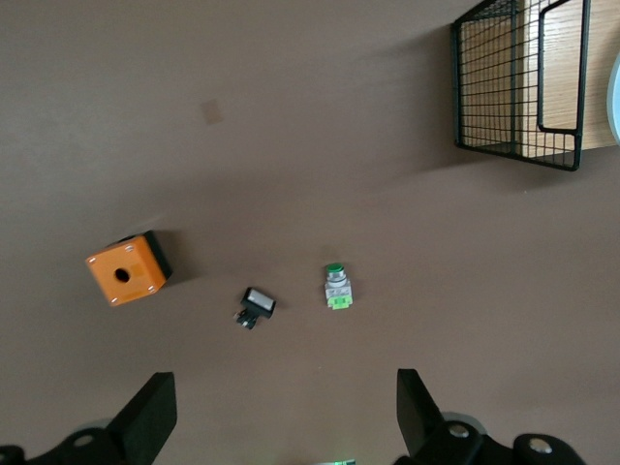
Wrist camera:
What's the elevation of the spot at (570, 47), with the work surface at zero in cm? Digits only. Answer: 16.2
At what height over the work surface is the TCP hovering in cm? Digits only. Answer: 39.7
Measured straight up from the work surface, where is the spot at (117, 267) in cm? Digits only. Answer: 6.6
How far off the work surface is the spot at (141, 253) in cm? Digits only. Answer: 5.7
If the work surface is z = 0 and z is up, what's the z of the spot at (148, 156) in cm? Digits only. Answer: 0.0
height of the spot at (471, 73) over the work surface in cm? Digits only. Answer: 1.9
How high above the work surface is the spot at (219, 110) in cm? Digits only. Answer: 0.0
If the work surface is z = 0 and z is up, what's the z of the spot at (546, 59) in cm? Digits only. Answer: 16.2
